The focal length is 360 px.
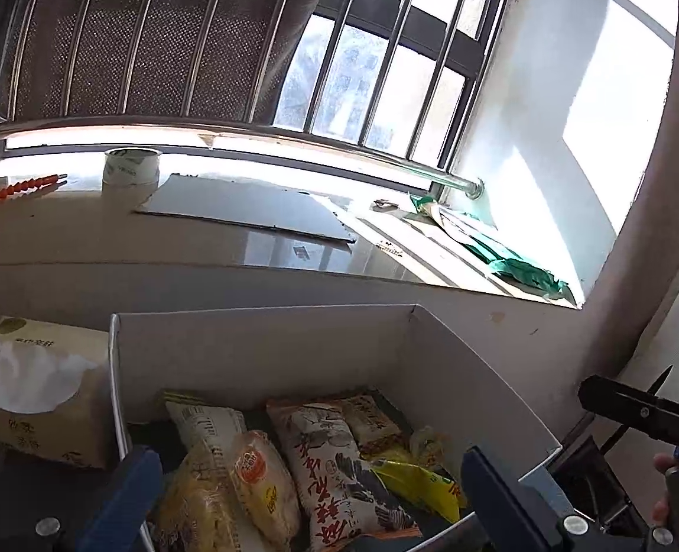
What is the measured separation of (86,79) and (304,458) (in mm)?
747

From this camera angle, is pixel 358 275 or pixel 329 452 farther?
pixel 358 275

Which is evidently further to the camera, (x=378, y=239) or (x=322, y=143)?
(x=322, y=143)

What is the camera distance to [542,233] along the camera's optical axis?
2.426 ft

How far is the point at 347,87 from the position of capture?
71.3cm

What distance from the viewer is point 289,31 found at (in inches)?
24.11

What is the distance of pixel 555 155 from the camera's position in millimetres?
705

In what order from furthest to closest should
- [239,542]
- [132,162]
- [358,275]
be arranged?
[132,162] > [358,275] > [239,542]

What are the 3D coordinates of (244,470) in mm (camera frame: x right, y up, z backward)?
(-58, -118, -195)

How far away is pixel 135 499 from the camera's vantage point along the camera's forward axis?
0.232 ft

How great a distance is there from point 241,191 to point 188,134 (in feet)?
0.78

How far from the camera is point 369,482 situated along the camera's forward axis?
0.23 metres

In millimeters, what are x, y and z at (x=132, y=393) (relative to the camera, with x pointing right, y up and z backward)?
(-165, -88, -244)

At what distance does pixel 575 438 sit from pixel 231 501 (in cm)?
144.8

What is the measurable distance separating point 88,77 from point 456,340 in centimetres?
76.3

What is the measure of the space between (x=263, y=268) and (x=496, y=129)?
829mm

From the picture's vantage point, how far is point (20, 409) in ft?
0.49

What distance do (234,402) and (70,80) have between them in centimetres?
68.6

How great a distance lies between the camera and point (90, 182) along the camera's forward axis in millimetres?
467

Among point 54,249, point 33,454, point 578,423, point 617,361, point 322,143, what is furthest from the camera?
point 578,423

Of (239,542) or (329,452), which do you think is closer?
(239,542)

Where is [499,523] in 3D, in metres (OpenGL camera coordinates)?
(0.044, -0.062, -0.072)

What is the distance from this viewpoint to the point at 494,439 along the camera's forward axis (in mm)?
282
